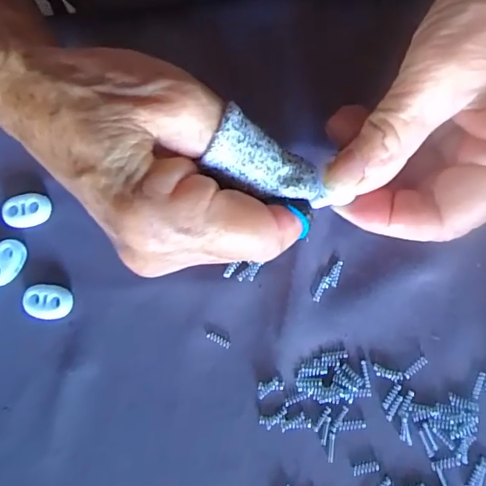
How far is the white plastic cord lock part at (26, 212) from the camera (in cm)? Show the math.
Opposite edges: (1, 214), (52, 206)
Actual size ≈ 2.5 cm
Size in the image = sqrt((52 - 1)^2 + (214 - 206)^2) = 52 px
Focal length ≈ 470 px
Distance from the camera = focal length * actual size / size in the image = 470 * 2.5 / 52 = 22.6 cm
